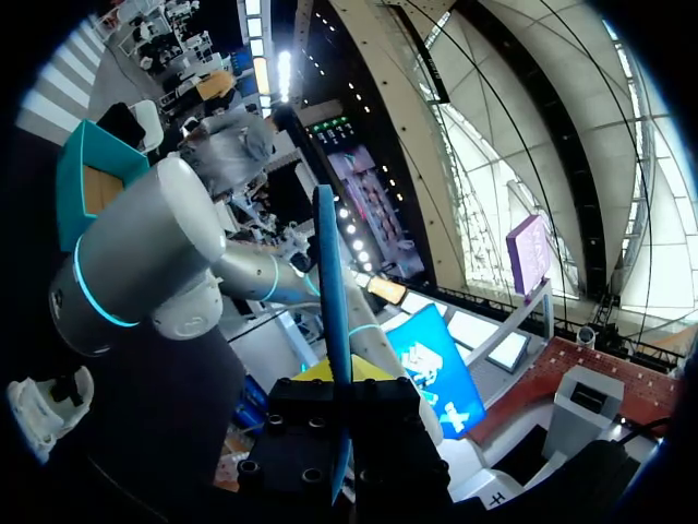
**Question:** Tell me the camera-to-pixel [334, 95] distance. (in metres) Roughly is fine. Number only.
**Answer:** 5.2

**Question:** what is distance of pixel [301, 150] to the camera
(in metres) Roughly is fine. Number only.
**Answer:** 5.5

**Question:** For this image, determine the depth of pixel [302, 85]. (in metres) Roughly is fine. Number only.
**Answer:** 4.8

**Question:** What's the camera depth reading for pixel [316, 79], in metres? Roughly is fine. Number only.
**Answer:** 4.7

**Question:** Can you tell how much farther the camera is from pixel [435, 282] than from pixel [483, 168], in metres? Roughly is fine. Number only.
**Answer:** 2.0

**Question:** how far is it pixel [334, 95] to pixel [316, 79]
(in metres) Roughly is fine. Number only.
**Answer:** 0.7

